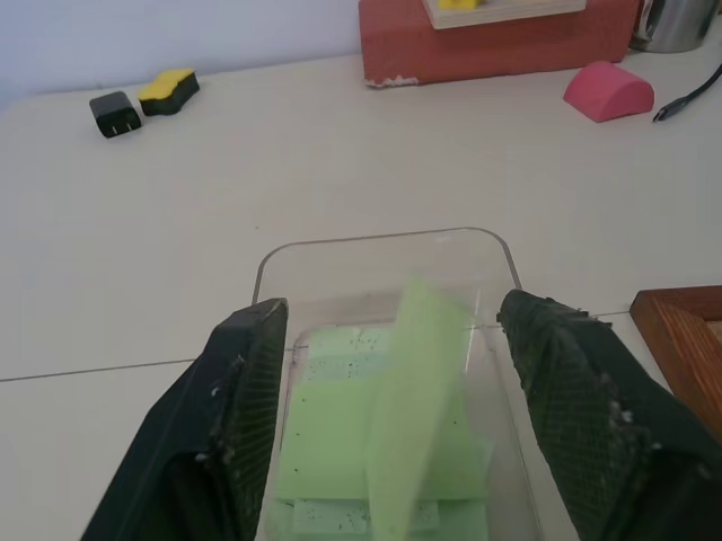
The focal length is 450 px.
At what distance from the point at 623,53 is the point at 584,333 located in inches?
18.43

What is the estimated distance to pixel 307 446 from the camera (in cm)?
17.1

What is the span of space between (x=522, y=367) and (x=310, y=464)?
0.11 metres

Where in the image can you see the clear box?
[384, 250]

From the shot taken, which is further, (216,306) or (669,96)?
(669,96)

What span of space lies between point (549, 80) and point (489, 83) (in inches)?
2.28

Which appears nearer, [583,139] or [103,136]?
[583,139]

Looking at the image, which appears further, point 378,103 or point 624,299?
point 378,103

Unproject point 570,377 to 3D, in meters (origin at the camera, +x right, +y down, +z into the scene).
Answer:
(0.034, 0.017, 0.071)

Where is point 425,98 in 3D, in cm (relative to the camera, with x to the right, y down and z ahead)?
(6.3, -17.0, 42.6)

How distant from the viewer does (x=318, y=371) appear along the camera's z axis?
199 millimetres

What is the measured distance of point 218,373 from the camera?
6.7 centimetres

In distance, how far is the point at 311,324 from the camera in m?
0.23

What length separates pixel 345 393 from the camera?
0.19m

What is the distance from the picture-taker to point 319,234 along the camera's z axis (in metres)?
0.29

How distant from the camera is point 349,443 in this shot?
171 mm

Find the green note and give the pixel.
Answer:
(413, 406)

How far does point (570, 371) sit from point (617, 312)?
175mm

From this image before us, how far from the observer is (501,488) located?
0.549 feet
